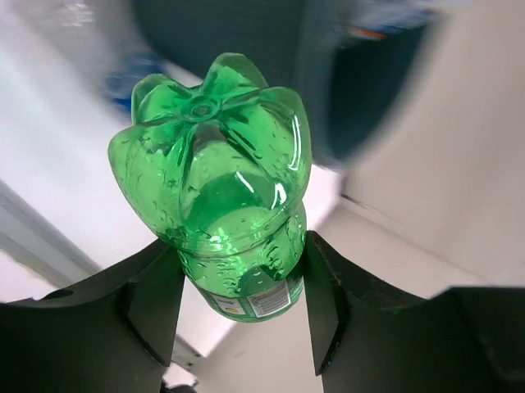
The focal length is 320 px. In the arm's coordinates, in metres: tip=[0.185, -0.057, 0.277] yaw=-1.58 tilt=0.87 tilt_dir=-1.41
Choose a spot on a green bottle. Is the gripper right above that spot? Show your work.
Green bottle: at (212, 163)
Going straight down, the gripper lands at: (17, 80)
Offset right in the image ≈ -0.027 m, after correcting for the viewing angle (in raw pixels, the point is right of the landing spot)
Offset up in the image ≈ 0.065 m, after correcting for the viewing angle (in raw pixels, the point is below the landing spot)
Image right, in the arm's axes = (cos(yaw), sin(yaw)) = (cos(-1.58), sin(-1.58)) = (-0.009, -1.000)
Image up, in the arm's axes = (-sin(yaw), cos(yaw)) = (1.000, -0.009)
Move = offset right × image right + offset up × image up = -0.027 × (-0.009, -1.000) + 0.065 × (1.000, -0.009) = (0.065, 0.026) m
Goal = tip + move = (0.185, -0.057) + (0.065, 0.026) = (0.250, -0.031) m
Distance to move = √(0.065² + 0.026²) = 0.070 m
Lined up (within 0.02 m)? 0.070 ≥ 0.02, so no
